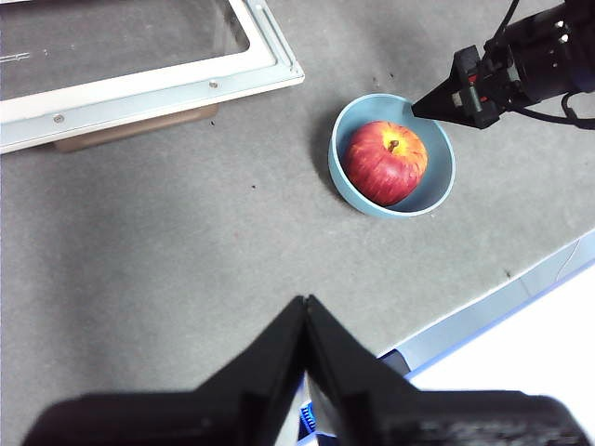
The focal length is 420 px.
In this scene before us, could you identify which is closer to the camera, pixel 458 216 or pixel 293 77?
pixel 293 77

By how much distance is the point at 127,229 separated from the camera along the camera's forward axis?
340mm

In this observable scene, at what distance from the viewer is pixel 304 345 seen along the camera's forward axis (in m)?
0.111

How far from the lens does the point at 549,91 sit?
0.314m

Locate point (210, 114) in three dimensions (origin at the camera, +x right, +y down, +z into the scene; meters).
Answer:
(-0.088, -0.102, 0.394)

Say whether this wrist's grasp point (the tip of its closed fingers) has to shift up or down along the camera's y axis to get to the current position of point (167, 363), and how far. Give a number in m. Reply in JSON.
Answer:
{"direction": "down", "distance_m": 0.075}

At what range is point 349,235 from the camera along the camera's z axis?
39.5 centimetres

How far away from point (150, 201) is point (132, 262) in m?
0.054

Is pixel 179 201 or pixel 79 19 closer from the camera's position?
pixel 179 201

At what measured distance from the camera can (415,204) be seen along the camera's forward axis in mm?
387

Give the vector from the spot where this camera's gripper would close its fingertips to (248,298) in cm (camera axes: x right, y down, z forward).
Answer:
(-4.7, 3.3, 22.6)

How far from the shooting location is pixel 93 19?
0.392 meters

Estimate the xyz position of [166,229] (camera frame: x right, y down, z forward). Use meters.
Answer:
(-0.114, 0.004, 0.349)

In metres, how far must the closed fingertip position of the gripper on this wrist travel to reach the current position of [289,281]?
0.242

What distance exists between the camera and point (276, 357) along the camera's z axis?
9.1 centimetres

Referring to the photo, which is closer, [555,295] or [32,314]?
[32,314]

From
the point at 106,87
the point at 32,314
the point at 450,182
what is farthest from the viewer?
the point at 450,182

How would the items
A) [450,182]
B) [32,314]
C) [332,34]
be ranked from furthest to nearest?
1. [332,34]
2. [450,182]
3. [32,314]

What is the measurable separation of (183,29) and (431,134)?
263 millimetres

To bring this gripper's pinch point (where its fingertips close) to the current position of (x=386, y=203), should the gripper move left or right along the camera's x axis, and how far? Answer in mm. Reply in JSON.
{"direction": "right", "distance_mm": 74}

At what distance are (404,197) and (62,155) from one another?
11.60 inches

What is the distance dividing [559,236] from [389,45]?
0.286 meters

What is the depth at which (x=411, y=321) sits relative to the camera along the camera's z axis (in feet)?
1.259

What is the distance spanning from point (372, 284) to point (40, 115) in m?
0.297

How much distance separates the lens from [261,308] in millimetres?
349

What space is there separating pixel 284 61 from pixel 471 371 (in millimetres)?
330

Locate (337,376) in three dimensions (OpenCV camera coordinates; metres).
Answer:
(0.007, 0.030, 0.083)
